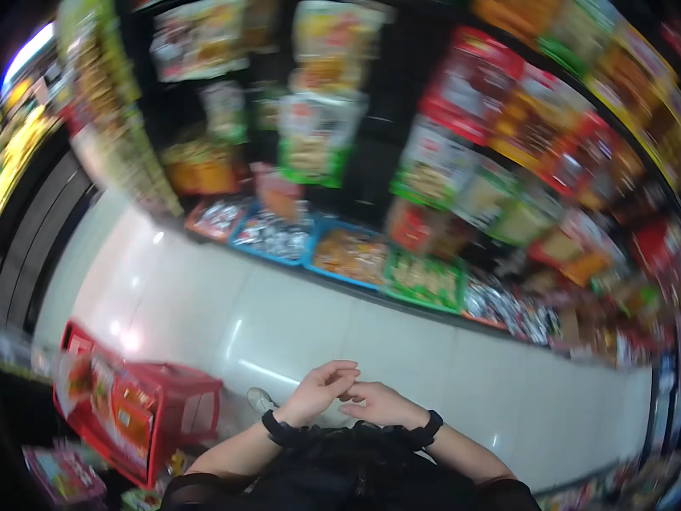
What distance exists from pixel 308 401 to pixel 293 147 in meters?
0.60

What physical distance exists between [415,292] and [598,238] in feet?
2.73

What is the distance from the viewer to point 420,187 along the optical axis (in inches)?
26.98

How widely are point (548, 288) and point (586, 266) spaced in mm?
307

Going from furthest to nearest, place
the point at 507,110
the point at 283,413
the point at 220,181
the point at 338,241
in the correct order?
the point at 338,241 > the point at 220,181 > the point at 507,110 > the point at 283,413

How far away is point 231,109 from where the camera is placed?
24.58 inches

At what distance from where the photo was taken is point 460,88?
419 millimetres

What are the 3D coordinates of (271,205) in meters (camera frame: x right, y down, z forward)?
(-0.265, -0.188, 0.957)

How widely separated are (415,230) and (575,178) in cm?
58.5

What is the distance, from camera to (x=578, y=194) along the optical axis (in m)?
0.49

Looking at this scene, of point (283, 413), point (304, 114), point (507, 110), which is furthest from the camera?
point (304, 114)

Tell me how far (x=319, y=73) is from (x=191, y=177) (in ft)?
2.42

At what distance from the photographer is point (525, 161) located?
0.48 m

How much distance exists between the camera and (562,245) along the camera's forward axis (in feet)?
2.19

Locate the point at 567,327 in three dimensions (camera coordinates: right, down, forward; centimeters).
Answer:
(130.1, 42.2, 103.7)

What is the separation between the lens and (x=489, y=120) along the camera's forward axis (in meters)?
0.43

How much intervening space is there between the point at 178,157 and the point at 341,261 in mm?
839

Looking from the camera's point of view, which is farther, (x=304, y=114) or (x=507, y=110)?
(x=304, y=114)

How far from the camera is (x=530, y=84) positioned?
0.34 meters

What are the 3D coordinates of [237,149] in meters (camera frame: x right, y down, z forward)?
(-0.419, -0.424, 0.929)

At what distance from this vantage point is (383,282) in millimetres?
1127

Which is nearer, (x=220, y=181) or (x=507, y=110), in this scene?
(x=507, y=110)

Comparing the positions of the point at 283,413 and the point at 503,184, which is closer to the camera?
the point at 283,413
